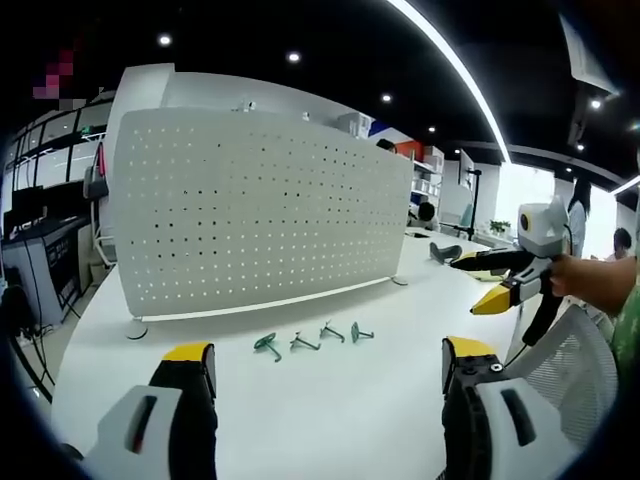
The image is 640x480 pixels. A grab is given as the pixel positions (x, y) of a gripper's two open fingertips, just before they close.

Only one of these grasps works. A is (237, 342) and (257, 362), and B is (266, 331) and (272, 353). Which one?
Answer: B

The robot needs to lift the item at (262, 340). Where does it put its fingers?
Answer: [[257, 335], [276, 353]]

